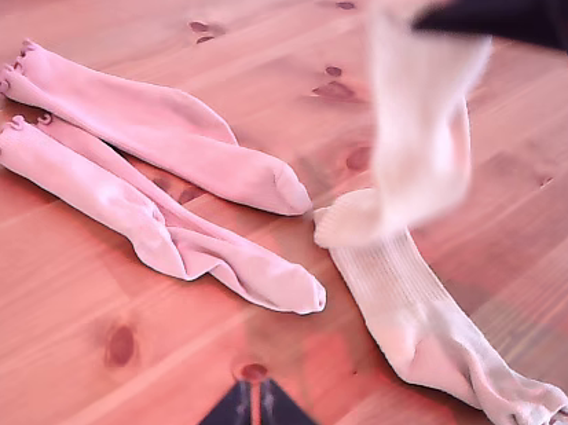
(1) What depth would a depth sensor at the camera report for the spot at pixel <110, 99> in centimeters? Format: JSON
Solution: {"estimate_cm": 48.0}
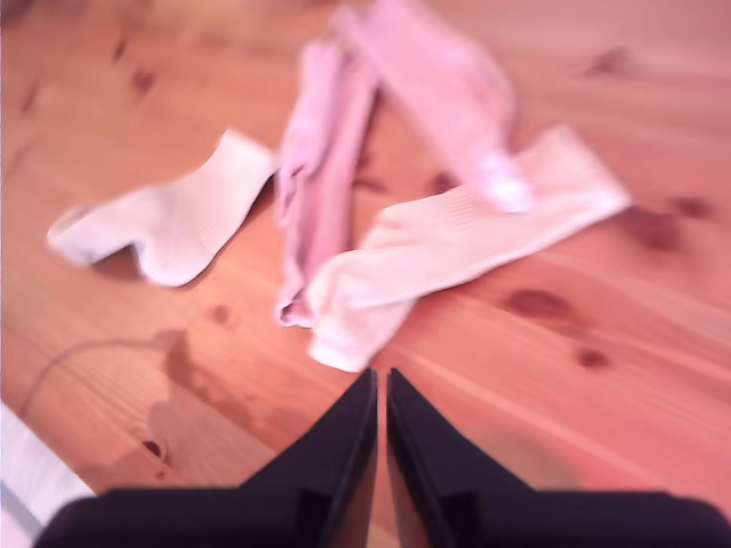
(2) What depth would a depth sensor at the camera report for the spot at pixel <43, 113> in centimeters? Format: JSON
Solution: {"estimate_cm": 56.3}
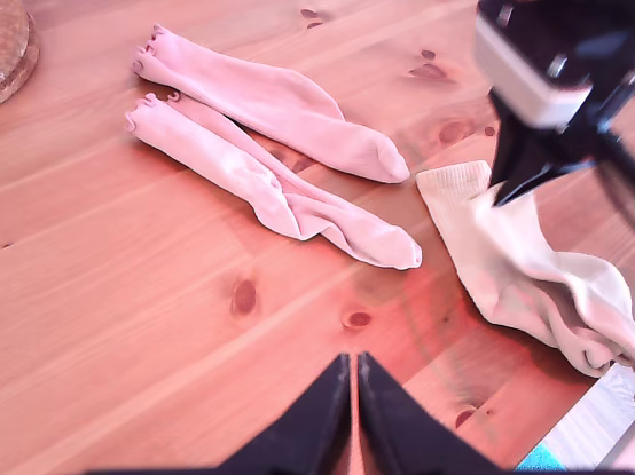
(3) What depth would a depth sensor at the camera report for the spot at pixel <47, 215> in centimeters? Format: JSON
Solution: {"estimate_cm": 37.4}
